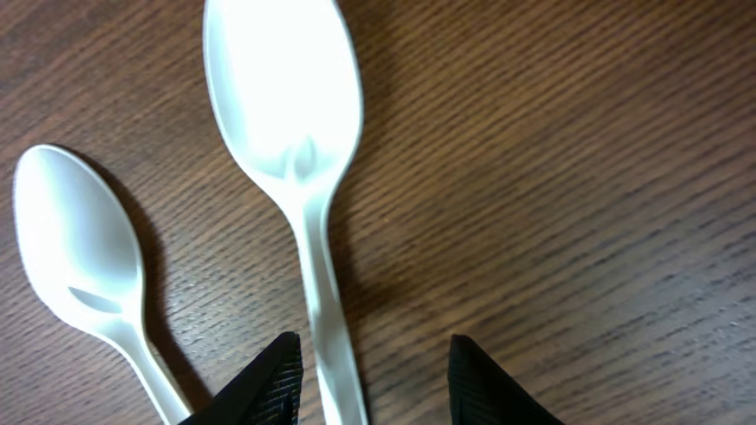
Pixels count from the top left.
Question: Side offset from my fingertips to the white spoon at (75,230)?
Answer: Left: 0.088 m

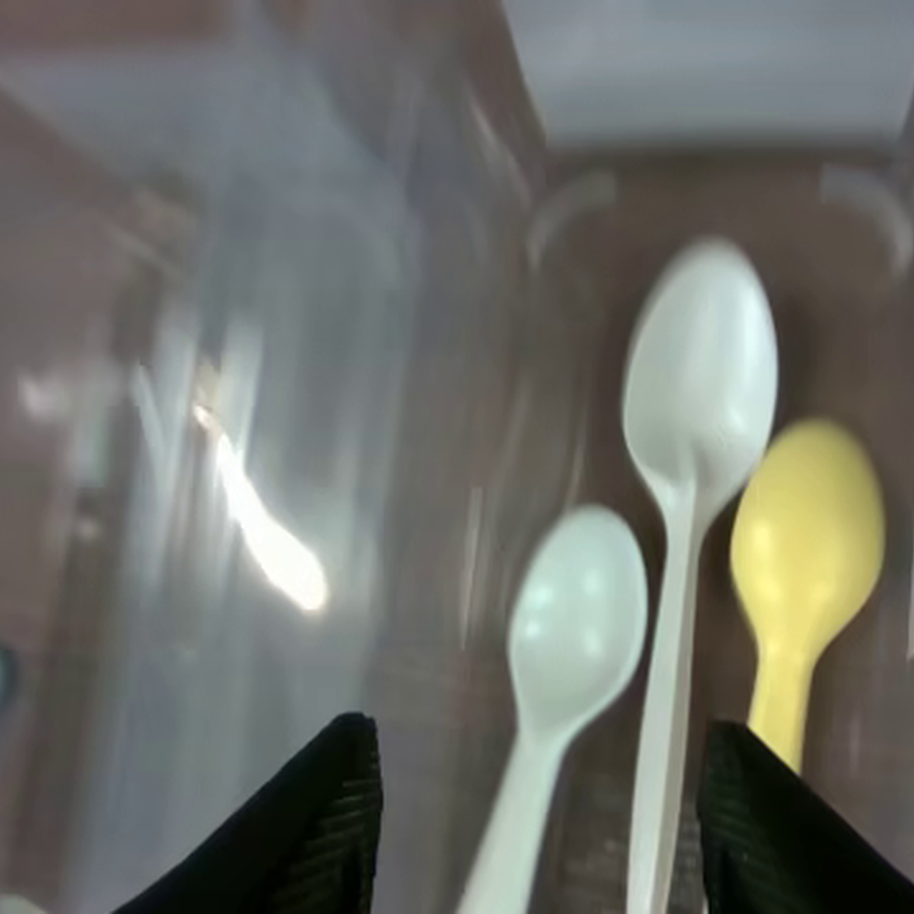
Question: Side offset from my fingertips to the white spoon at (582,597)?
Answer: Right: 0.010 m

